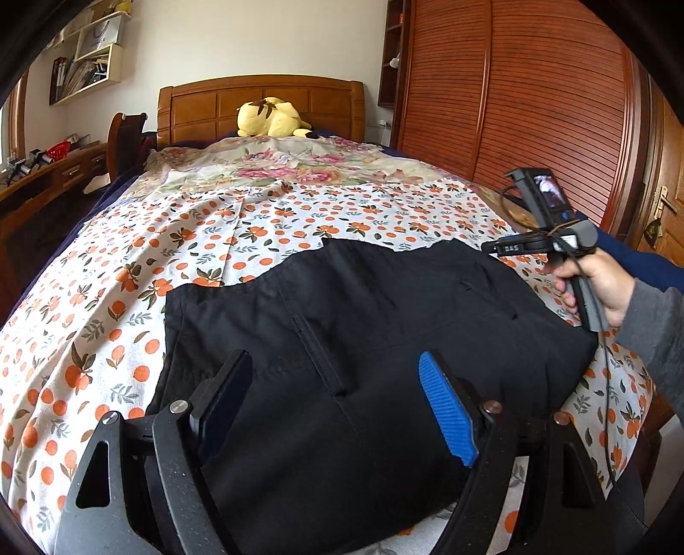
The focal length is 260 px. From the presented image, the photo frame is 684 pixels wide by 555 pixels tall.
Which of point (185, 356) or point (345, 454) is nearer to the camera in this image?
point (345, 454)

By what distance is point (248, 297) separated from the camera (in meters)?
0.27

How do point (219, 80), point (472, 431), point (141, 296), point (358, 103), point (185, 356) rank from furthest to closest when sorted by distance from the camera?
point (358, 103) > point (219, 80) > point (141, 296) > point (185, 356) > point (472, 431)

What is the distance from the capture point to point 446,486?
0.422 feet

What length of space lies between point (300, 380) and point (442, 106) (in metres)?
1.48

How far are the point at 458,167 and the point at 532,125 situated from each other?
478 millimetres

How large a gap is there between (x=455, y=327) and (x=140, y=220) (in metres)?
0.67

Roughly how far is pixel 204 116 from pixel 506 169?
1695 millimetres

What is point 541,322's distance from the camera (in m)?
0.25

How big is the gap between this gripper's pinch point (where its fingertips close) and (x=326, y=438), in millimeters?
81

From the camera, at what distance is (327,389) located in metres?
0.20

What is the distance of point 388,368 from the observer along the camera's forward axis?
0.703 ft

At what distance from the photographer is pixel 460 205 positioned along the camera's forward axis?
68.4 centimetres

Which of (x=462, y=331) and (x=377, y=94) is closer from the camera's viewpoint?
(x=462, y=331)

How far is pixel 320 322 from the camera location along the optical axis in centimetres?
25.0

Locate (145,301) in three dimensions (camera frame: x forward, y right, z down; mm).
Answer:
(280, -248, 19)

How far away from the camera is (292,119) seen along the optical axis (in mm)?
1303

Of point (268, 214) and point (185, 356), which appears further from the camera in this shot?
point (268, 214)

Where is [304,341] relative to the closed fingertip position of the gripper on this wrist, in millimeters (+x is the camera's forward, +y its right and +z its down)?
(103, -28, 14)

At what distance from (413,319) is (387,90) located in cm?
200.8

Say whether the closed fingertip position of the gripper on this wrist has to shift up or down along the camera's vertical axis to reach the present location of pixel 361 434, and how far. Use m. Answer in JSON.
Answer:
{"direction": "down", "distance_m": 0.070}

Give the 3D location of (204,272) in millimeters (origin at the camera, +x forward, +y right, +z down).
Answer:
(346, -187, -21)

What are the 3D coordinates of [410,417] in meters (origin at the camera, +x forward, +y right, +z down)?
(0.175, 0.056, 0.097)

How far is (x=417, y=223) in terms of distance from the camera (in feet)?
1.81

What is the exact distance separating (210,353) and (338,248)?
208 mm

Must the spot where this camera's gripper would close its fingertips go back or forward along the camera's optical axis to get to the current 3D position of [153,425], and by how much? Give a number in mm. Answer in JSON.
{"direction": "back", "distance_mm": 73}

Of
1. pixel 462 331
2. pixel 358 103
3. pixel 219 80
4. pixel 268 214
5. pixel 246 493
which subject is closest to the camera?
pixel 246 493
